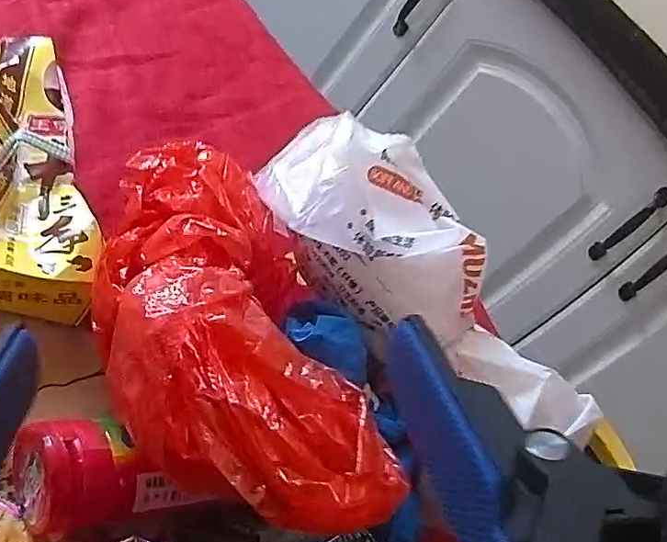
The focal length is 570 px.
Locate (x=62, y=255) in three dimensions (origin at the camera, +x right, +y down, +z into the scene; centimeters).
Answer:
(-7.4, -0.3, 14.4)

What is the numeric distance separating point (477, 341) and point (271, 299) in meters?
0.07

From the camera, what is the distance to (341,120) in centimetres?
18.6

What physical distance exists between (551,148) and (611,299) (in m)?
0.20

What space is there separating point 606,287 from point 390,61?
42.1 centimetres

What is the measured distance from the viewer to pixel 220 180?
0.530ft

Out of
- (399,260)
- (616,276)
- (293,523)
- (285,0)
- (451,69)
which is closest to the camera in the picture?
(293,523)

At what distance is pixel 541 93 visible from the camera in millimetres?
640

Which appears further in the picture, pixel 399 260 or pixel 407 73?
pixel 407 73

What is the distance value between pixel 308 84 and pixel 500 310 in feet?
1.66

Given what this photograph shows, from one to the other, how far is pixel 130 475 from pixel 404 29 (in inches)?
28.36

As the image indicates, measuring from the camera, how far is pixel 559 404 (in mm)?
182

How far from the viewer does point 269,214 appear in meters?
0.17

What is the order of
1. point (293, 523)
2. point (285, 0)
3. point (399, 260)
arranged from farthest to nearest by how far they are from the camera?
point (285, 0) → point (399, 260) → point (293, 523)

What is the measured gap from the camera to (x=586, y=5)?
56.1 cm

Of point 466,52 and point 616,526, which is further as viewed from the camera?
point 466,52

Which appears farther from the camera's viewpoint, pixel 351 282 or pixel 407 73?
pixel 407 73

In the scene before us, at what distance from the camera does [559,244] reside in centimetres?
67.5

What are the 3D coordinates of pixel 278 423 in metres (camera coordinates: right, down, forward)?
(-0.009, 0.028, 0.102)

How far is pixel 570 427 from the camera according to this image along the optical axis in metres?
0.18

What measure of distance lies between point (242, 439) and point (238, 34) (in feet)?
0.94

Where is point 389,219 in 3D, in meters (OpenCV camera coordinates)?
(0.017, -0.016, 0.175)

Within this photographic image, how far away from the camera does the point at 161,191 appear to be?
152mm
